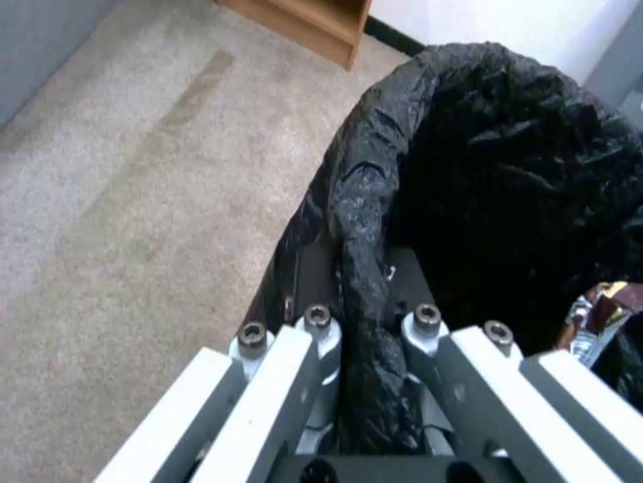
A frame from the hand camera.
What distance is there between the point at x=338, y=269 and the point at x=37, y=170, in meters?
0.514 m
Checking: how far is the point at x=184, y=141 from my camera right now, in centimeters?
55.4 cm
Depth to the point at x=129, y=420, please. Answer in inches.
12.4 in
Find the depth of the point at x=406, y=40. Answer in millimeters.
1182 mm
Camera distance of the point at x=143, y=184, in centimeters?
47.6 cm
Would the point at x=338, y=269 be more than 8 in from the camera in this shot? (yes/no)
no
